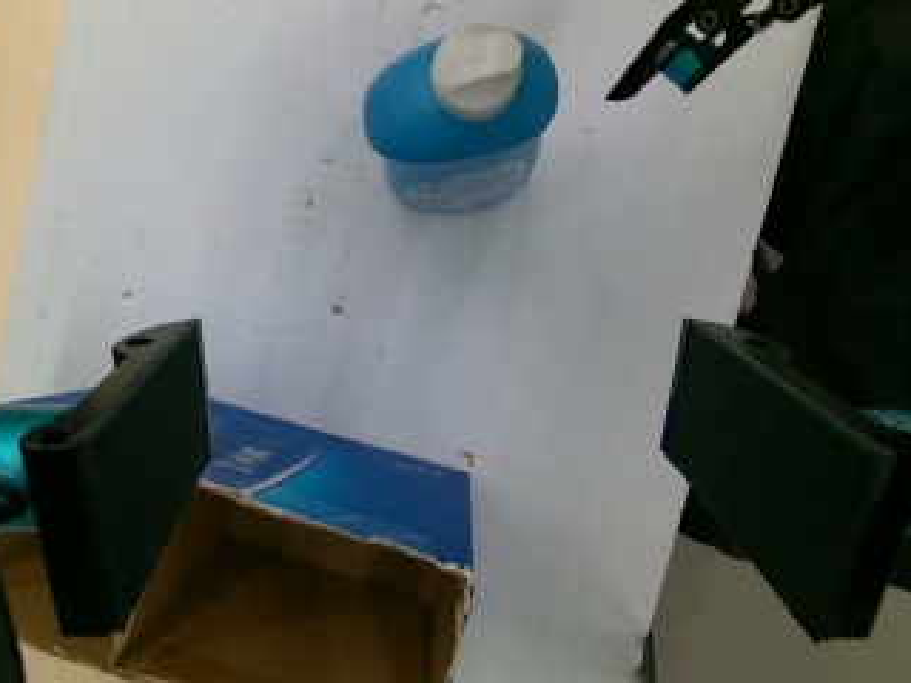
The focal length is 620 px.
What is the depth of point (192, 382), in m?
0.099
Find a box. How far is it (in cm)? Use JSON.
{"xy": [311, 584], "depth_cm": 41.1}
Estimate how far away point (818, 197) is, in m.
0.432
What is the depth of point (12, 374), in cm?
46.1
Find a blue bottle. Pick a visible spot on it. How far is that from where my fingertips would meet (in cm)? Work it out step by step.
Where the fingertips would meet: pixel (437, 382), depth ~ 11.4 cm
Blue bottle: pixel (462, 101), depth ~ 23.1 cm
Ahead = object depth - fingertip depth = 23.1 - 11.4 = 11.7 cm
Right of the fingertips ~ 2.0 cm
Down from the fingertips ~ -9.8 cm
Total distance = sqrt(ahead**2 + right**2 + down**2) = sqrt(11.7**2 + 2.0**2 + (-9.8)**2) = 15.4 cm
